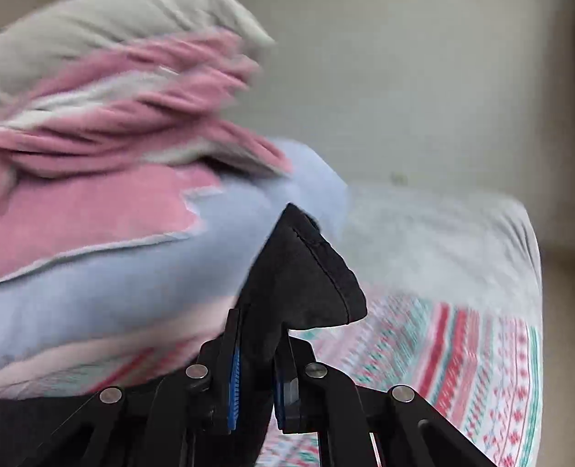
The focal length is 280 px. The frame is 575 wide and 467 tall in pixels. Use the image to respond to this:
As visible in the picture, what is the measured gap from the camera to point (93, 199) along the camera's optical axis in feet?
0.822

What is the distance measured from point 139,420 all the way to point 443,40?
43.76 inches

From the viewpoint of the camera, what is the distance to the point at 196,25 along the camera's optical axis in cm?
27.1

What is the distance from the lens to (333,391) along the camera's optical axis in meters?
0.063

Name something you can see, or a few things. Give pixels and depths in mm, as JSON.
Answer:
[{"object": "bedspread", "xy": [462, 356], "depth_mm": 257}]

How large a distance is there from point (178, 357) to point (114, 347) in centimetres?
9.1

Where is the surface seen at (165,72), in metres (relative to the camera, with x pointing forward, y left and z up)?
(0.255, 0.129, 0.179)

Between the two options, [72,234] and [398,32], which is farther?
[398,32]

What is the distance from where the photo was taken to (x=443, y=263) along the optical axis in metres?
0.420

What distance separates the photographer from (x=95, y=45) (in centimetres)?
21.4

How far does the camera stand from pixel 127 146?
259 mm

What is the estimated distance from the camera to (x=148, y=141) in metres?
0.270

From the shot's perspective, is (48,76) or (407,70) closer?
(48,76)

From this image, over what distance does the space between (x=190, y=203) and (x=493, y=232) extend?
1.840 ft

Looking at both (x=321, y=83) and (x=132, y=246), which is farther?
(x=321, y=83)

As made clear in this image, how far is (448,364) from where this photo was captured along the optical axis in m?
0.253

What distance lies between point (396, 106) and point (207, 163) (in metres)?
0.852

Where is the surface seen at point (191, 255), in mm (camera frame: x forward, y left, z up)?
(301, 106, -24)
